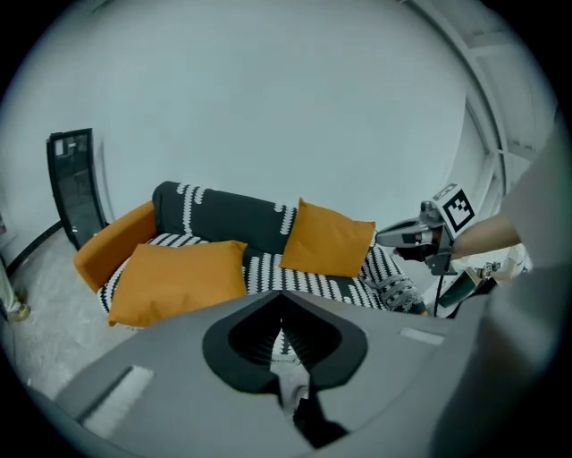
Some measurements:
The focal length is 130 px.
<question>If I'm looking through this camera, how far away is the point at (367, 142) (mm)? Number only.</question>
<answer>648</answer>
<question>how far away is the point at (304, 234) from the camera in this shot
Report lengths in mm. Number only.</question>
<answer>701</answer>
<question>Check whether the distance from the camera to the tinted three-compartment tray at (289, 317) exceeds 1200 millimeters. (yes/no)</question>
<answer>Not found</answer>
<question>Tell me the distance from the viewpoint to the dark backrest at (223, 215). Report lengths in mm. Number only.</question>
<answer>722</answer>
